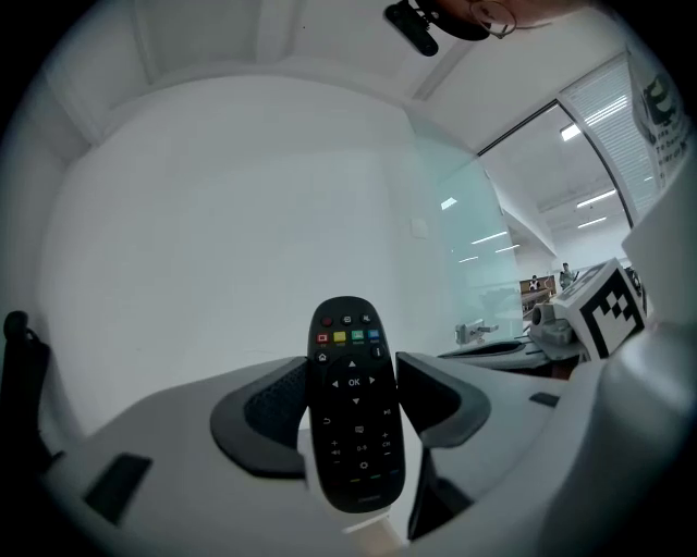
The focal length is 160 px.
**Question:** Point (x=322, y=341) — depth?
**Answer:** 105 millimeters.

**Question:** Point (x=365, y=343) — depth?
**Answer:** 104 millimeters.

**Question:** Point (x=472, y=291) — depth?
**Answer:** 720 millimeters.

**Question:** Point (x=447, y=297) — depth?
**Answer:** 673 millimeters.

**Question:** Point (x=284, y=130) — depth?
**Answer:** 544 millimeters.

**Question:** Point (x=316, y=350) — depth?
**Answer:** 103 millimeters.

